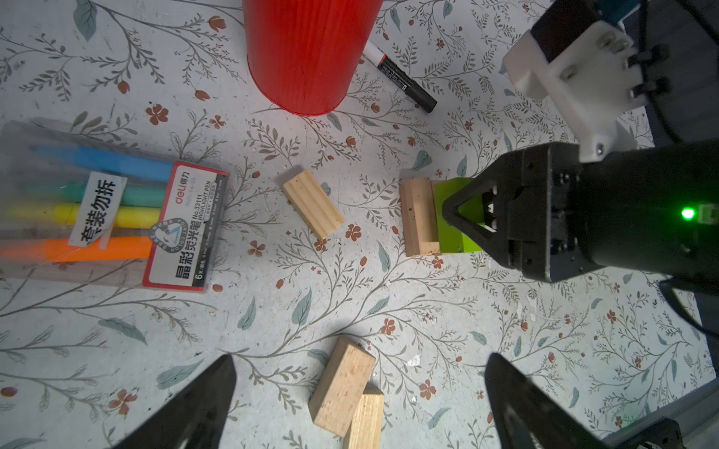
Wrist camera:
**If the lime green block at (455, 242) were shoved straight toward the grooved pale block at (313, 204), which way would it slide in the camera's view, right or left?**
left

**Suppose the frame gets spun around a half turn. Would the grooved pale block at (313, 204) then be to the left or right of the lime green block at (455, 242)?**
right

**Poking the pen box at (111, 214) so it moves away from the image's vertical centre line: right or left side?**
right

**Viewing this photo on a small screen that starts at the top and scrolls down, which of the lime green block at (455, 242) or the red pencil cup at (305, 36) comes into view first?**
the red pencil cup

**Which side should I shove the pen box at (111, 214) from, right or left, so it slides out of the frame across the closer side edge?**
right

